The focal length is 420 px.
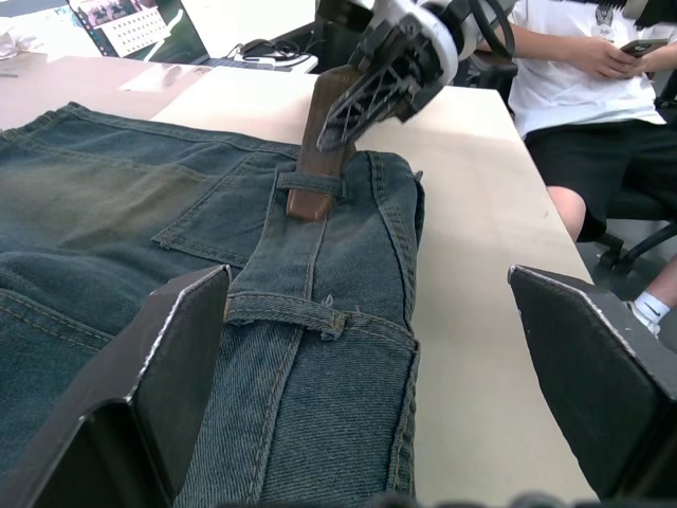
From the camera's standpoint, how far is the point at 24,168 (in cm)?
33.5

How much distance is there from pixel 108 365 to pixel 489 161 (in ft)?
1.24

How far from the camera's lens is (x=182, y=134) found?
0.40 metres

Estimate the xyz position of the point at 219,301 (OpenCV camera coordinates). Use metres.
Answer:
(-0.027, 0.011, 0.093)

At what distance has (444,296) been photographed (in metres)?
0.24

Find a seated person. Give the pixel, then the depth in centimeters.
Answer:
[592,95], 97.4 centimeters

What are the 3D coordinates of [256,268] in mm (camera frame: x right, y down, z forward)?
(-44, 9, 223)

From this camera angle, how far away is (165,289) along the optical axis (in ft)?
0.27

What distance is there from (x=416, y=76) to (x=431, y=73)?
0.01m

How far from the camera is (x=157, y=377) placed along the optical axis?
6.3cm

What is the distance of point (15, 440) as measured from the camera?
0.16 meters

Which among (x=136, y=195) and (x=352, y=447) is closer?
(x=352, y=447)

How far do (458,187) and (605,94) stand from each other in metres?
0.88

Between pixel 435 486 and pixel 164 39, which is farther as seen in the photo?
pixel 164 39

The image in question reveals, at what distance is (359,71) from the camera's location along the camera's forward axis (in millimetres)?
303

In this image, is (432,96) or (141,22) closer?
(432,96)

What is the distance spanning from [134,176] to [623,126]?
3.675 ft

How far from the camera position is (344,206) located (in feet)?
0.92
